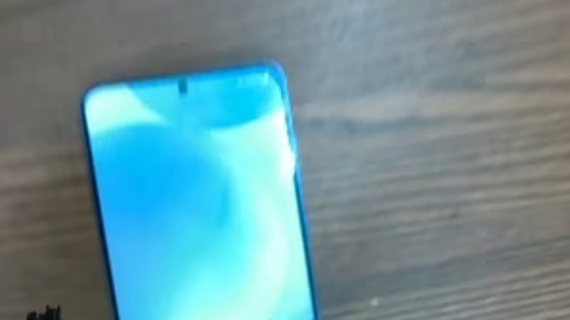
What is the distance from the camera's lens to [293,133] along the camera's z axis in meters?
0.244

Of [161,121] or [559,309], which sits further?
[559,309]

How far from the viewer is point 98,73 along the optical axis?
24.5cm

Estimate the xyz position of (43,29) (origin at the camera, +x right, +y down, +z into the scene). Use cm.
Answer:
(-8.9, -4.9, 24.3)

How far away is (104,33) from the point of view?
0.244m

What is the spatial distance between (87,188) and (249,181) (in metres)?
0.061

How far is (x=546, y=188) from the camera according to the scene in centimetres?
25.6

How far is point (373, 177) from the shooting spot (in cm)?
25.2

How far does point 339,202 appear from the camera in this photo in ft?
0.826

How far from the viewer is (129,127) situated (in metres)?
0.238

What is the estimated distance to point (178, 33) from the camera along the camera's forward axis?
0.804 ft

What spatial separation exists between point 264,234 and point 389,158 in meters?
0.059

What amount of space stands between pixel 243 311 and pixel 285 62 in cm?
9.8

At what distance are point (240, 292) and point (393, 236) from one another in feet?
0.213

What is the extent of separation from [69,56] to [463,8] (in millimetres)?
156

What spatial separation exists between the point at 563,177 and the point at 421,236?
68 millimetres

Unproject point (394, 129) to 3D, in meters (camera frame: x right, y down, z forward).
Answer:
(0.045, -0.013, 0.251)

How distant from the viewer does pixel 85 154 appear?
0.246m

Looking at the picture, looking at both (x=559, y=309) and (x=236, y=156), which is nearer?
(x=236, y=156)

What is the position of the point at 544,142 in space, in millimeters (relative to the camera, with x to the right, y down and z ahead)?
(111, -7, 255)
